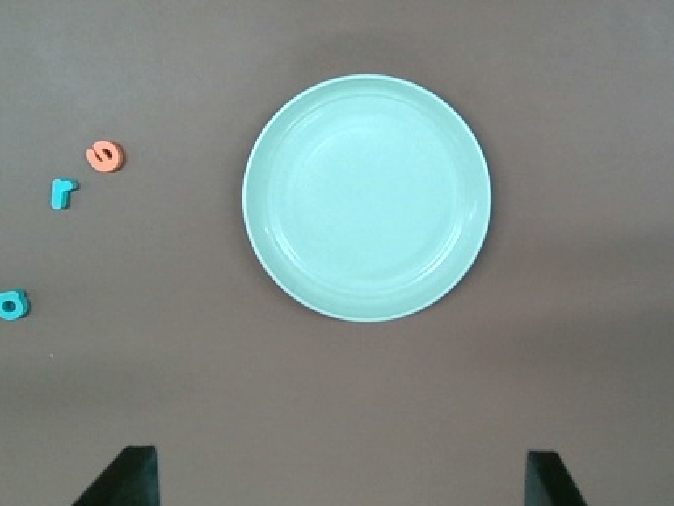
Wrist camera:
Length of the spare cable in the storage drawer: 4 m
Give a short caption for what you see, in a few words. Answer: Round plate and small toy letters
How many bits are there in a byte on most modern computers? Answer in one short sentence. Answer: A byte has eight bits.
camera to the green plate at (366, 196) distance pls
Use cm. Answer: about 52.0 centimetres
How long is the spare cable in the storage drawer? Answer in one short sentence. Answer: The spare cable is 4 m long.
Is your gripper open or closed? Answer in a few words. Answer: It's open.
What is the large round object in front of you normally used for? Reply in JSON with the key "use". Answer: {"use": "serving or eating food"}
